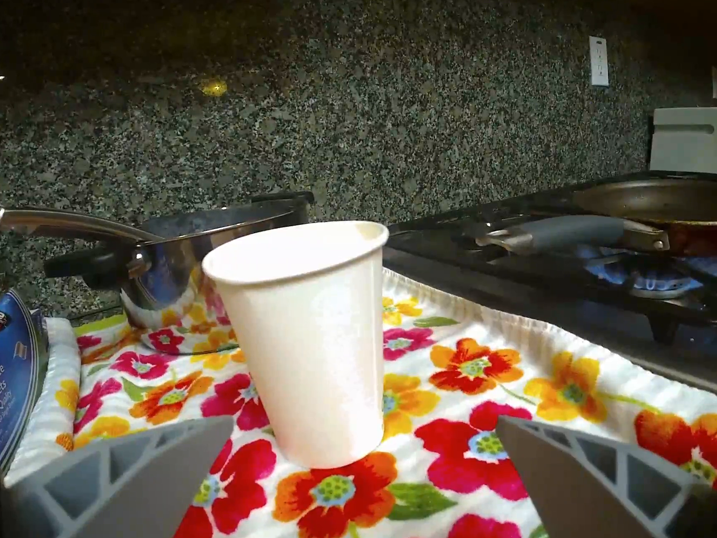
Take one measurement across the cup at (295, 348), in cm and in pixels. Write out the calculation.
Physical size ~ 12.5 cm
Endpoints: (295, 226), (295, 463)
Size in the image = 463 - 226 = 237 px
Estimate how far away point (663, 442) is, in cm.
15.9
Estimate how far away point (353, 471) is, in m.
0.193
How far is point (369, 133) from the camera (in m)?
0.641
